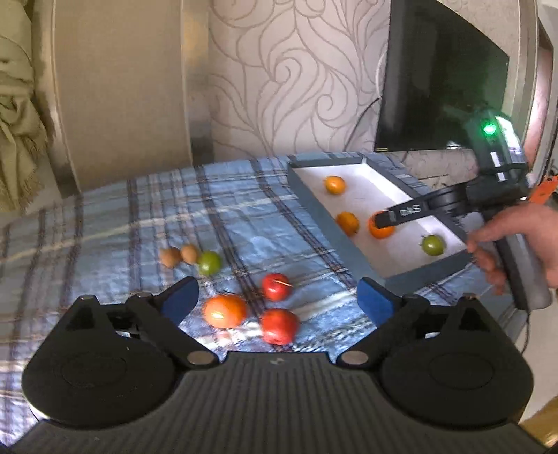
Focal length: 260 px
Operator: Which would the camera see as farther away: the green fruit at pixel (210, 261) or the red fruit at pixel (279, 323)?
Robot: The green fruit
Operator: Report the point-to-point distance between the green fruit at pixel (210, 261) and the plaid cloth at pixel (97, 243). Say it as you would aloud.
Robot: Eight inches
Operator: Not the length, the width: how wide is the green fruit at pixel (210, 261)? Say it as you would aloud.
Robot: One inch
